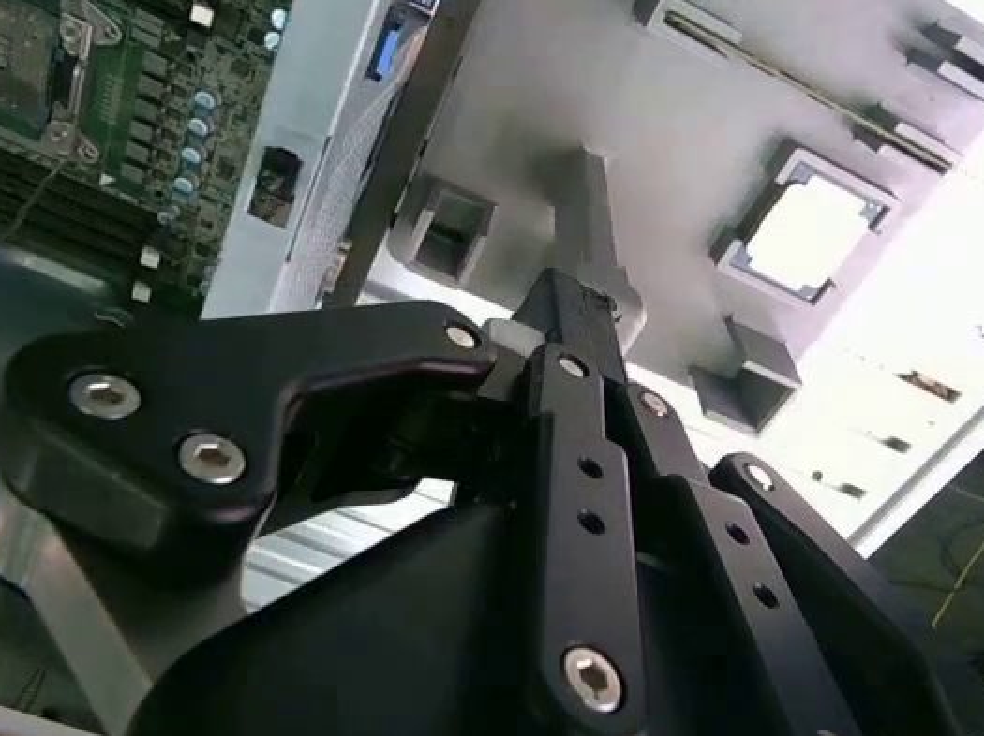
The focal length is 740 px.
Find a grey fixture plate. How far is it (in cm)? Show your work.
Location: (561, 70)
Opposite edges: (471, 32), (904, 220)
Size in pixels = sqrt((904 - 471)^2 + (220 - 32)^2) = 472 px
Physical size ≈ 21.4 cm
Distance = focal length * physical size / size in pixels = 740 * 21.4 / 472 = 33.6 cm
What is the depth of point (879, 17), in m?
0.300
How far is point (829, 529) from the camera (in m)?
0.109
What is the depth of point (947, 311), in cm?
37.7
